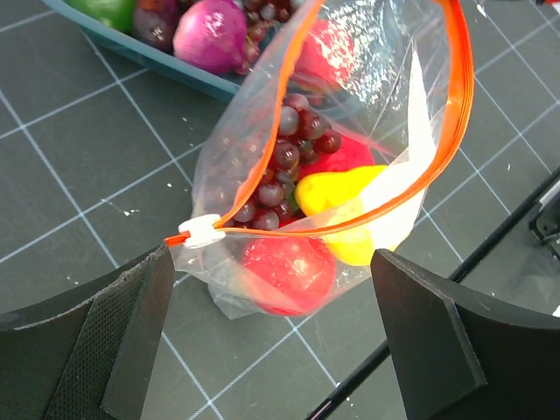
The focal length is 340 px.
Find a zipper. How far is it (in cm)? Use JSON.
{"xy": [464, 52], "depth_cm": 19.4}
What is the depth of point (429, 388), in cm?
9.6
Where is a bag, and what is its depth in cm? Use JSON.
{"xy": [381, 67], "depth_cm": 24.1}
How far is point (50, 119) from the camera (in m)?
0.345
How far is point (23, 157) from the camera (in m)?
0.331
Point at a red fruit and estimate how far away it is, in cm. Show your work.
Position in the image: (294, 269)
Edges: (247, 276), (335, 276)
Apparent span = 335 - 247 = 88 px
Physical span ~ 6.5 cm
Distance from the camera = focal length * physical span / apparent span = 340 * 6.5 / 88 = 25.1 cm
